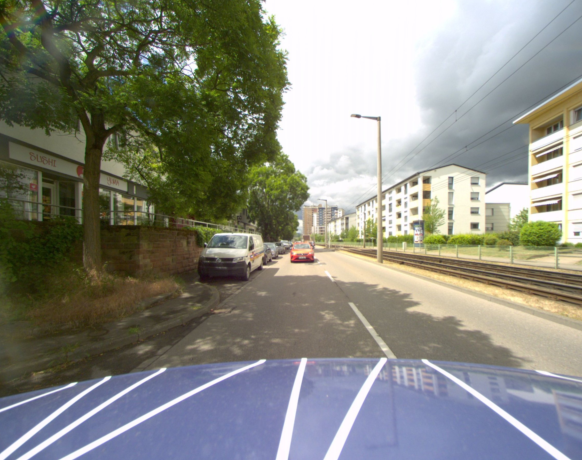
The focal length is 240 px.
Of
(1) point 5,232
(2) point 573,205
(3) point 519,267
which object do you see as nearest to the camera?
(1) point 5,232

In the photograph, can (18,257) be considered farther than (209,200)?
No

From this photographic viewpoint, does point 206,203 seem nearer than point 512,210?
Yes

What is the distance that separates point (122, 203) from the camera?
13204 millimetres

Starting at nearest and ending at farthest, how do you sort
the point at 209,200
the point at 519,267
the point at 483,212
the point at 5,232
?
1. the point at 5,232
2. the point at 209,200
3. the point at 519,267
4. the point at 483,212

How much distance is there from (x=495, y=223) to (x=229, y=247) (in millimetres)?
50884

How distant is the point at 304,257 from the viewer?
54.8 ft

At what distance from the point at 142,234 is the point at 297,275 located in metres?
6.40

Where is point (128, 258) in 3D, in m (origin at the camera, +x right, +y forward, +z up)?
(-4.75, 7.22, -0.84)

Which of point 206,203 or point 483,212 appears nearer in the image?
point 206,203

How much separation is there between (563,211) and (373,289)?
2693cm

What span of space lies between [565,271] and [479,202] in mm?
36842

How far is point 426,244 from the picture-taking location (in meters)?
28.5

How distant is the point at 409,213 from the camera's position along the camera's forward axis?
44878 mm

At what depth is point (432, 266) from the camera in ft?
47.0

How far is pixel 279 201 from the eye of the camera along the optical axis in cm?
3212

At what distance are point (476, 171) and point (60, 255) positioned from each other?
174ft

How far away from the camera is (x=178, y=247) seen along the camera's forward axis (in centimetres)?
946

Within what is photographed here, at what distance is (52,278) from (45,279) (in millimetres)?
137

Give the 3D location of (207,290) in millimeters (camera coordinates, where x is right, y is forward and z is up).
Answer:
(-2661, 7646, -1953)

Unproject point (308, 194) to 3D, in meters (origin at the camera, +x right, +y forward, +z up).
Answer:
(2.48, 31.00, 4.62)

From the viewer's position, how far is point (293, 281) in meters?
9.88

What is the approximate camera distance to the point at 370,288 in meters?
7.79
